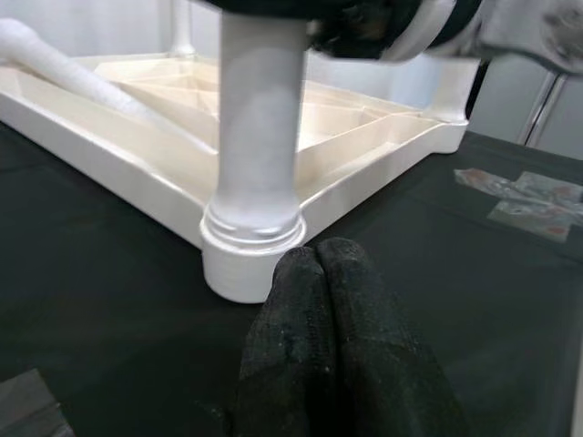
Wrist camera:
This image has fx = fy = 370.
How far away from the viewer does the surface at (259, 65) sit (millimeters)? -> around 130 millimeters
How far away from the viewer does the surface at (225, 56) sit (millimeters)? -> around 134 millimeters
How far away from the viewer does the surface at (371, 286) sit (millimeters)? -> around 72 millimeters
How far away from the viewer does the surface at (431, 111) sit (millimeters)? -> around 441 millimeters
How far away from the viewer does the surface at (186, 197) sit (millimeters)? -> around 194 millimeters
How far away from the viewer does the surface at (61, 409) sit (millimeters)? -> around 129 millimeters
